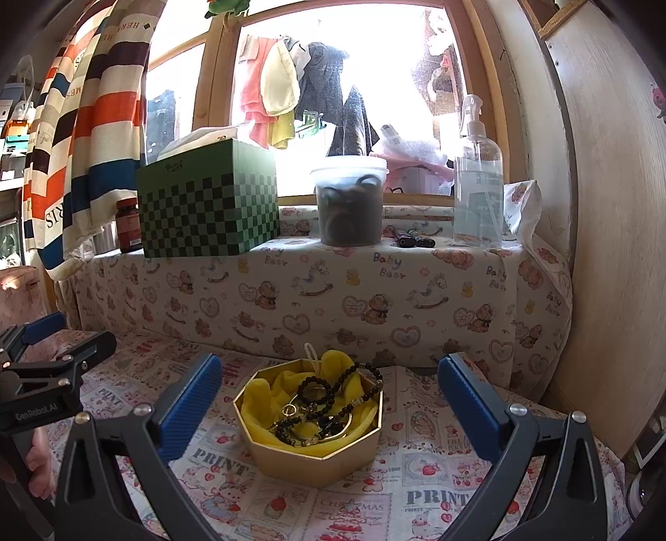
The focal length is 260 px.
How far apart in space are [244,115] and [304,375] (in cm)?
74.7

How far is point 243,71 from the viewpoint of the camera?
56.6cm

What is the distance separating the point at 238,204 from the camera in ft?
0.84

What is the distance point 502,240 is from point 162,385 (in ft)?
1.54

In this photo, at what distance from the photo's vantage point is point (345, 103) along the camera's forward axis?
26.13 inches

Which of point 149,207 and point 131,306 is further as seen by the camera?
point 131,306

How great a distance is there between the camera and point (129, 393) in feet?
0.69

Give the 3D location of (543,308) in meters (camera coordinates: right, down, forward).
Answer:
(0.273, 0.035, 0.243)

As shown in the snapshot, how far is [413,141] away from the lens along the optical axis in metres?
0.40

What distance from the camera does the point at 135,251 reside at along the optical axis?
13.88 inches

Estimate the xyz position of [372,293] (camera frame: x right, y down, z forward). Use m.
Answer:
(0.045, 0.013, 0.279)

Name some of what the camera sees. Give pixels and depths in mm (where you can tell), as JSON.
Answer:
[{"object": "gold box", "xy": [316, 462], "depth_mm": 132}, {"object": "printed tablecloth", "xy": [437, 495]}, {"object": "black bead necklace", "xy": [354, 375]}]

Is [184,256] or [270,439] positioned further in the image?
[184,256]

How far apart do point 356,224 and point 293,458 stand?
0.24 metres

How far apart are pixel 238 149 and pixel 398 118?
68.3cm

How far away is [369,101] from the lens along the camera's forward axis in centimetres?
64.9

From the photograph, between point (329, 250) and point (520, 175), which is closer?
point (329, 250)

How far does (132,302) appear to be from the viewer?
0.36 metres
